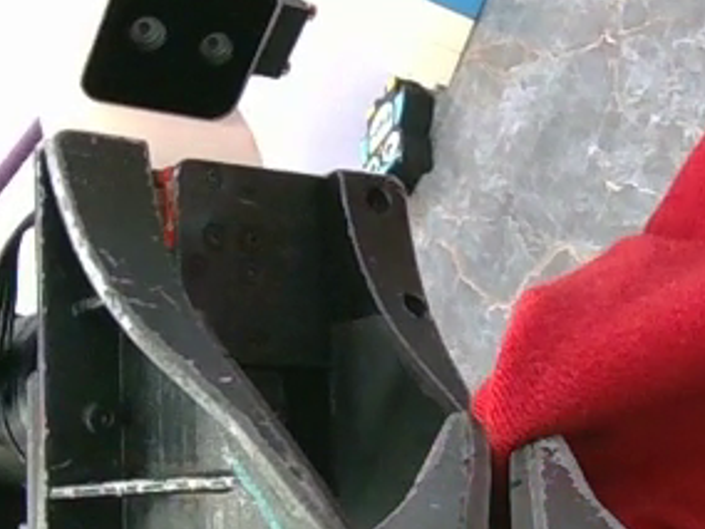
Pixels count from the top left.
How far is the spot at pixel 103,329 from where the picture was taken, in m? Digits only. 0.239
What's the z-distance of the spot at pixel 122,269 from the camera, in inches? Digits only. 8.8
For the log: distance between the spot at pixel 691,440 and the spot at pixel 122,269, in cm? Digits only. 12.1
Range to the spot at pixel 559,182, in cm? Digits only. 44.9
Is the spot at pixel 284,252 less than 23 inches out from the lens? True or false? True.
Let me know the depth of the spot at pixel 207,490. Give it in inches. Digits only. 8.2
